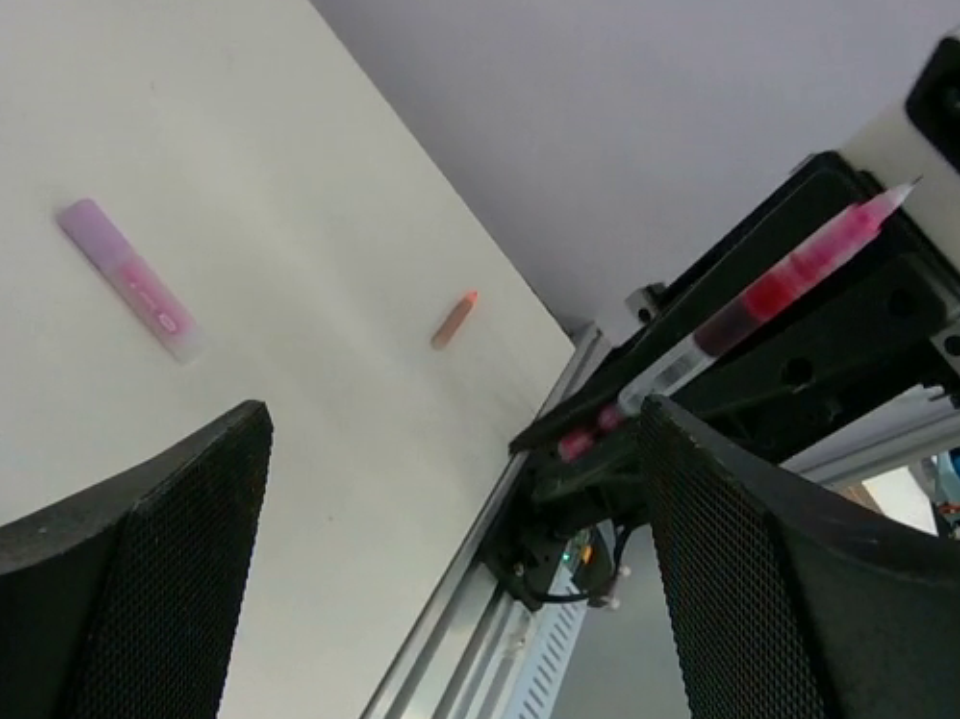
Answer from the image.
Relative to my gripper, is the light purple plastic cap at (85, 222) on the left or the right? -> Going by the photo, left.
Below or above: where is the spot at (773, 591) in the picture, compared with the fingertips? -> In the picture, the spot at (773, 591) is below the fingertips.
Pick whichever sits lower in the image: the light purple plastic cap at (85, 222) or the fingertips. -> The fingertips are lower in the image.
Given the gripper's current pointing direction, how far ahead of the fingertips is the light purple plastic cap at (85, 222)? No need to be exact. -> About 10 inches, forward only.
